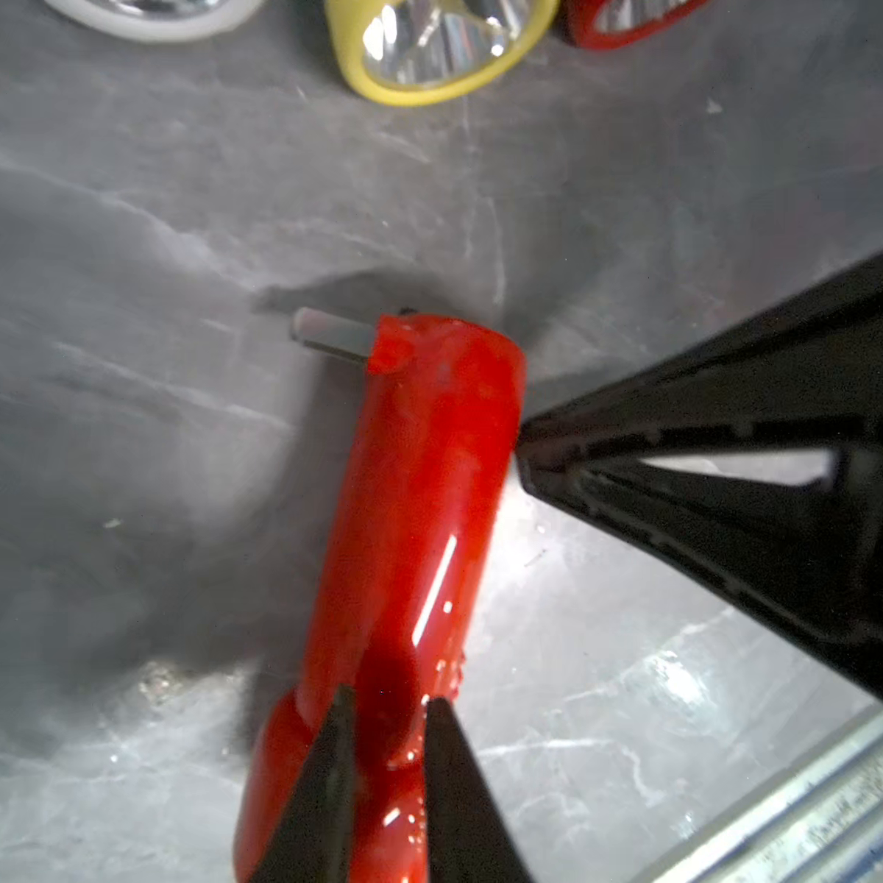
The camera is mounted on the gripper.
**Distance and direction, both horizontal and vertical, from the gripper's aim to the flashlight located at <418, 50>?**
0.5cm to the right and 11.3cm up

**Along the gripper's pointing direction, how far is the fingertip plane from the flashlight located at <418, 50>?**
7.8cm

